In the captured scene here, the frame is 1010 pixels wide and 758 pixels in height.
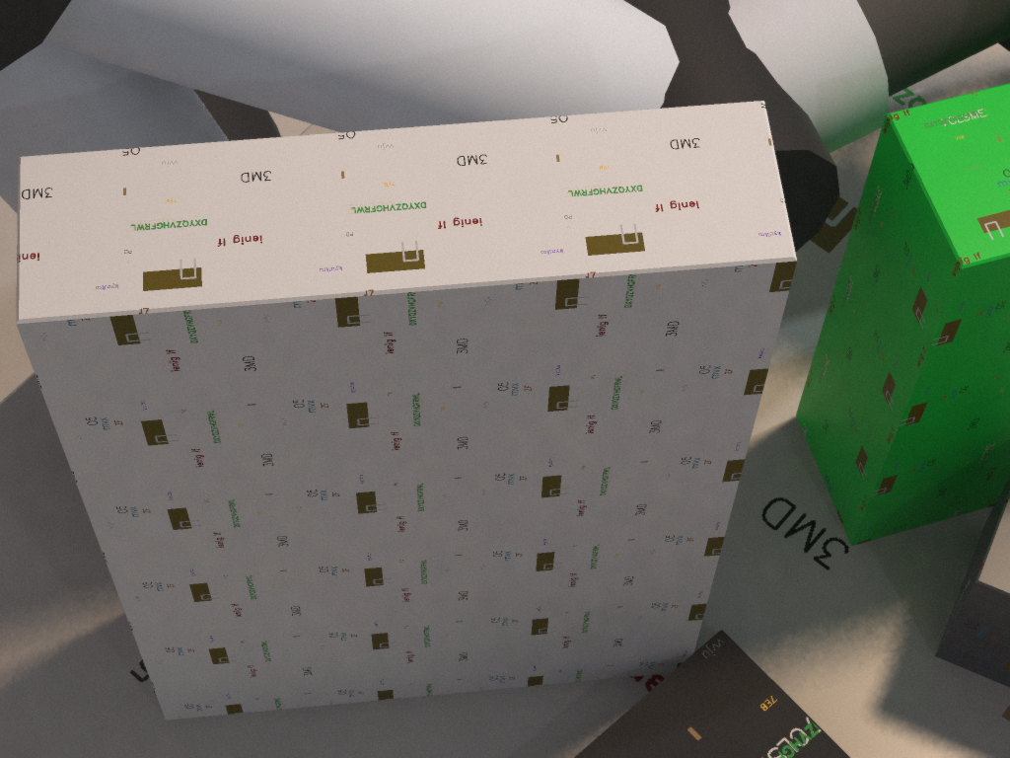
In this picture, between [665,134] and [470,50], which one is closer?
[665,134]

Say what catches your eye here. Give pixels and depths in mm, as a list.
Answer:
- box (409, 394): 560 mm

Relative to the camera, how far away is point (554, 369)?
21.89 inches

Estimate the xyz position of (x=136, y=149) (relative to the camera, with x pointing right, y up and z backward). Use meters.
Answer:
(-0.095, 0.059, -0.532)

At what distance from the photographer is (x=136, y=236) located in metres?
0.519

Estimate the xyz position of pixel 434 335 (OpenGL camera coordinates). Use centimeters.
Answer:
(-1.8, 1.1, -53.3)

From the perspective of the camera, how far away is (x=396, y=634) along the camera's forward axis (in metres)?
0.709

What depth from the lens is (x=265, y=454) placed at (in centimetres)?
58.2

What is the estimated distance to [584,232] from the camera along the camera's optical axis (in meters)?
0.522

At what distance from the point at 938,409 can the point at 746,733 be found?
13.6 cm

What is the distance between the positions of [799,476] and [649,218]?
0.310m

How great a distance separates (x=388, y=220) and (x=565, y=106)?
0.136 meters

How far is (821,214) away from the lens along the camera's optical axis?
707 millimetres

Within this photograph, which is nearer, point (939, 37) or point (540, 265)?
point (540, 265)

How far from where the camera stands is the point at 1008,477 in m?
0.785

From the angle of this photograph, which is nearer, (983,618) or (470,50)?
(470,50)

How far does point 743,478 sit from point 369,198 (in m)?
0.325

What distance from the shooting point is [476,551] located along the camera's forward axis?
0.655 meters
